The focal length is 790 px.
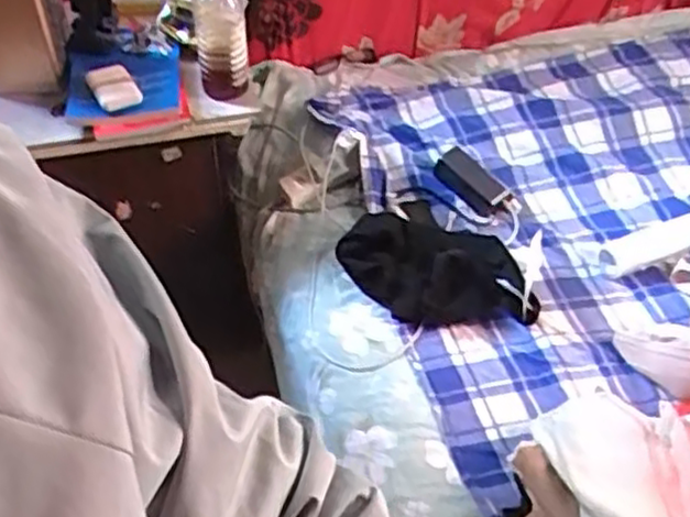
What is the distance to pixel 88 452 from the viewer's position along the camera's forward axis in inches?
9.13

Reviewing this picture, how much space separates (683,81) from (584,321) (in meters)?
0.613

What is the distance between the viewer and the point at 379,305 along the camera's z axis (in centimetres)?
125.0

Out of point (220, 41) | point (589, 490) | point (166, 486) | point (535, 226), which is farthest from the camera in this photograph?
point (535, 226)

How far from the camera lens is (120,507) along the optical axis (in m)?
0.240

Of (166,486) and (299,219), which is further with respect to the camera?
(299,219)

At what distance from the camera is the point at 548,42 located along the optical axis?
169.0cm

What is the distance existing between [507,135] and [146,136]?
2.155ft

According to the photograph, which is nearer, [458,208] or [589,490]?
[589,490]

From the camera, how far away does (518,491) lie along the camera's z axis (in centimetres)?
104.8

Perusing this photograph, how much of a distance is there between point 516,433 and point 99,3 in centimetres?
93.6

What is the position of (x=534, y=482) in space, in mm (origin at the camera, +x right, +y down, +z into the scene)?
(234, 277, 980)

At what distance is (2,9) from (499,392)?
0.961 metres

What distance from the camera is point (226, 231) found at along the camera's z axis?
1.456 meters

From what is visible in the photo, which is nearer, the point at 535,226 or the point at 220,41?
the point at 220,41

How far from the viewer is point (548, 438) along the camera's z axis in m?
1.017

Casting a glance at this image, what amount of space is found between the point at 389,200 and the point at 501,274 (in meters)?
0.262

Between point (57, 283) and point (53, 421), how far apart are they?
0.136ft

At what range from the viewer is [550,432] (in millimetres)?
1026

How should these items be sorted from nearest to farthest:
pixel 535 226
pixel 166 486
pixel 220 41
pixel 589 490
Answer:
pixel 166 486, pixel 589 490, pixel 220 41, pixel 535 226

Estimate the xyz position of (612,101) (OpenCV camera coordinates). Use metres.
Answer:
(0.509, -0.299, 1.511)

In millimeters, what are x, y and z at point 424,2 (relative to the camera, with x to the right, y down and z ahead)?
(168, -542, 1669)

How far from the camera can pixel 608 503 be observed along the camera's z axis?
0.917 meters
